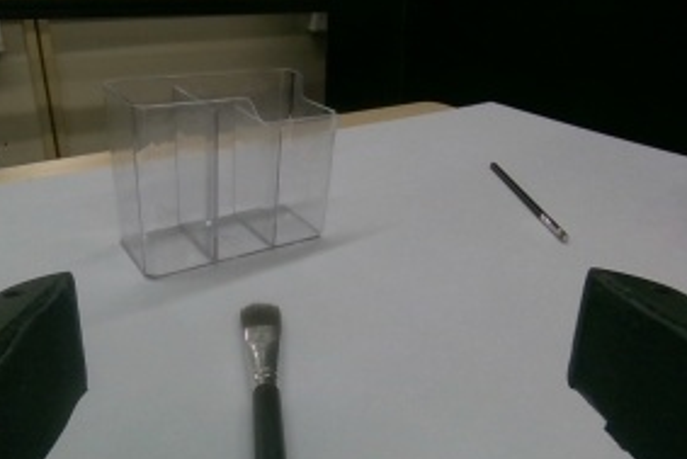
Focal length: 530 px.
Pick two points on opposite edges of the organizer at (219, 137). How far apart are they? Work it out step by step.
True size ~ 11.8 cm
Opposite edges: (218, 73), (230, 259)
Apparent size = sqrt((230 - 218)**2 + (259 - 73)**2) = 186 px
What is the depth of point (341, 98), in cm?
153.2
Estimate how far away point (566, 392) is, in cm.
24.5
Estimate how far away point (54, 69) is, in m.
1.39
